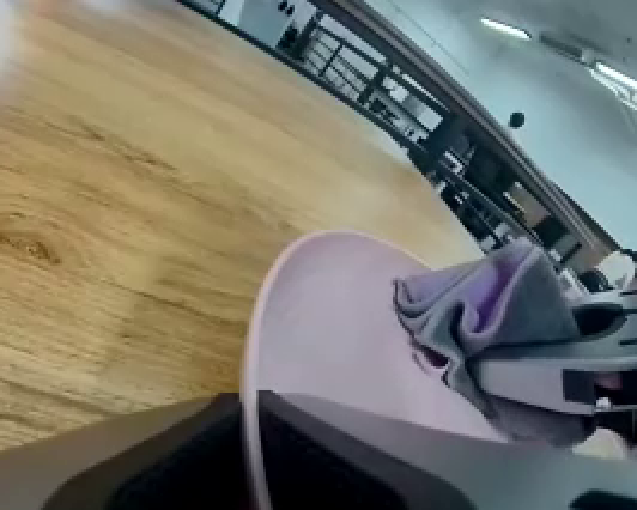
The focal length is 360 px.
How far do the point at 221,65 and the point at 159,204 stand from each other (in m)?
0.345

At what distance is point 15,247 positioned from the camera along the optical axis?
100 mm

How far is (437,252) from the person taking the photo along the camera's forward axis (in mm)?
444

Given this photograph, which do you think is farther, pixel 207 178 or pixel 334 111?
pixel 334 111

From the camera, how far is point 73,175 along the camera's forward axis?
140mm

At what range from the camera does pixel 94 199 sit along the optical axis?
0.141m

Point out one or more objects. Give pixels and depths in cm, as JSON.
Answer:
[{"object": "plate", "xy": [341, 314], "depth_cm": 18.0}]

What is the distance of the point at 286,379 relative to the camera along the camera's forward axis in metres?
0.144

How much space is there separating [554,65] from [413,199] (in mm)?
5913

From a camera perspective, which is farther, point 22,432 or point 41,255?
point 41,255

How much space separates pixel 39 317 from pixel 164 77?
26.6cm

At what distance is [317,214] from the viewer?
287mm

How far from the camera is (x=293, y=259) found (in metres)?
0.151

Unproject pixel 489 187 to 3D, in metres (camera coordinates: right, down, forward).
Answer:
(1.180, -0.434, 2.413)

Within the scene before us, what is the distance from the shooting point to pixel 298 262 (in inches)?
6.16

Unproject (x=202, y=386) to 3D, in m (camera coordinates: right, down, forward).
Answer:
(-0.040, 0.048, 0.123)

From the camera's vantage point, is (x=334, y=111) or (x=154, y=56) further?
(x=334, y=111)

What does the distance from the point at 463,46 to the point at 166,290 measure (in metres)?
6.690
